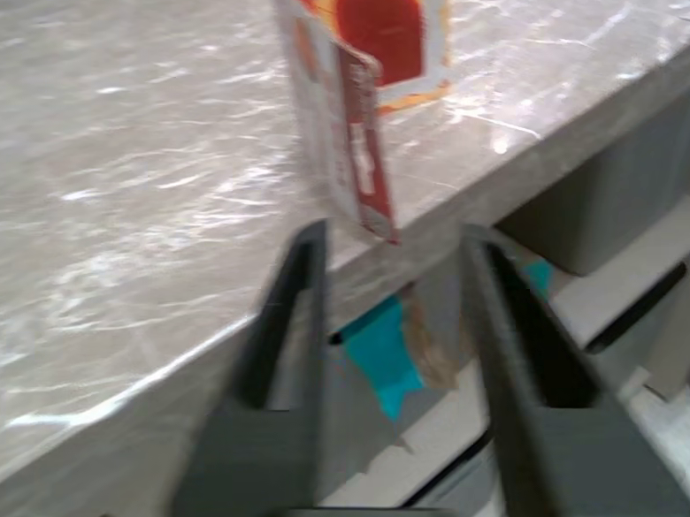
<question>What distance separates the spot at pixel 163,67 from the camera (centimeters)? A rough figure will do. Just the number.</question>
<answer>39</answer>
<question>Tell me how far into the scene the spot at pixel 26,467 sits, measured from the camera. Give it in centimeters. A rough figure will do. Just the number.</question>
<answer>19</answer>
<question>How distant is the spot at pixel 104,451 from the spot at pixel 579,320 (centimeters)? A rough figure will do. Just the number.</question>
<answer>63</answer>
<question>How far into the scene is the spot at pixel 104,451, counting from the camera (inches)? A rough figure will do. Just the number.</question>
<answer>8</answer>
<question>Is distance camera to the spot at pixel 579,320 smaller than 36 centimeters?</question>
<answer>no</answer>
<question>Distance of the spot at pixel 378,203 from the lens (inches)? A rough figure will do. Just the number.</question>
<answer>9</answer>
